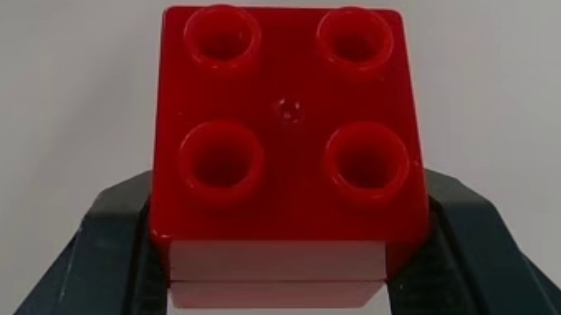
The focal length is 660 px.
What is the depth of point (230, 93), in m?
0.081
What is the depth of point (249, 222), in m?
0.074
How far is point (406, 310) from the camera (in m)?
0.083
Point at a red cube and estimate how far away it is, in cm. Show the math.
Pixel: (290, 196)
Endpoints: (154, 155), (421, 155)
Apparent size = 421 - 154 = 267 px
Actual size: about 3.2 cm
Depth = focal length * actual size / apparent size = 660 * 3.2 / 267 = 7.9 cm
